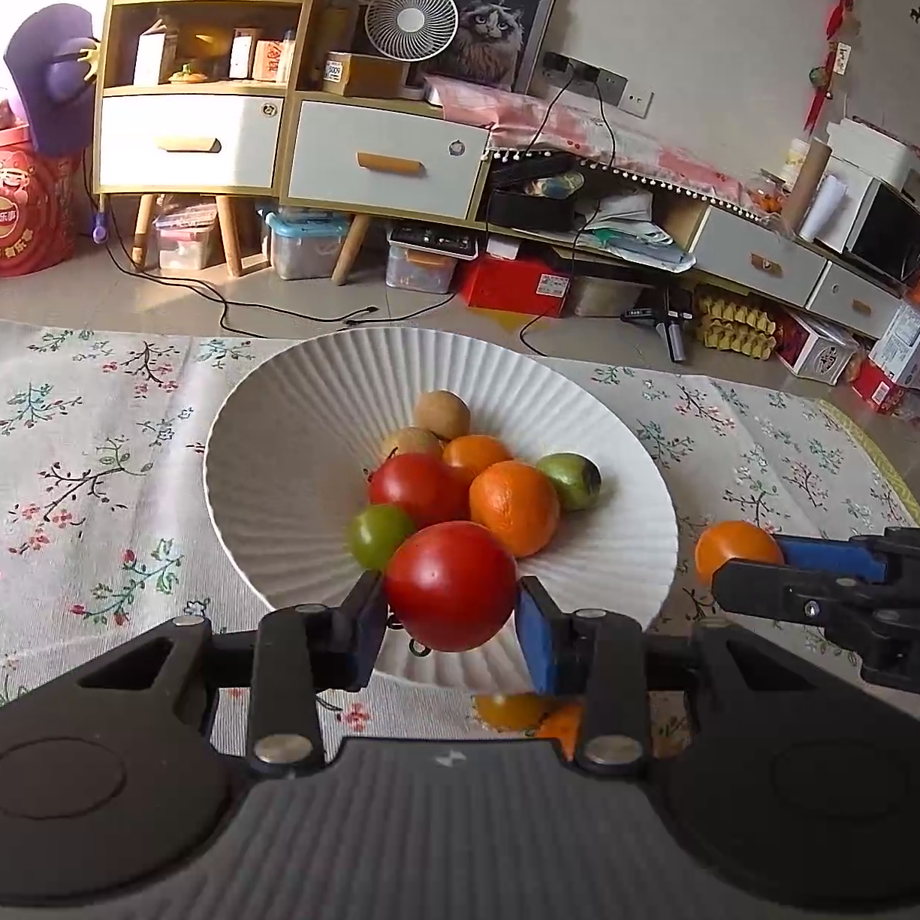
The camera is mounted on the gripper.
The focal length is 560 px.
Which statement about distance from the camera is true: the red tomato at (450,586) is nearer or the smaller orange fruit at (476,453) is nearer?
the red tomato is nearer
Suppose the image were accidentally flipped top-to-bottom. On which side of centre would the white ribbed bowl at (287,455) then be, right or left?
left
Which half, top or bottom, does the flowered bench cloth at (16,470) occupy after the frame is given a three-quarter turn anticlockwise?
top
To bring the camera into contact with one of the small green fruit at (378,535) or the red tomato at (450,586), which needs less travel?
the red tomato
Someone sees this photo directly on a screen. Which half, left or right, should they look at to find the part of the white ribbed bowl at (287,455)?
left
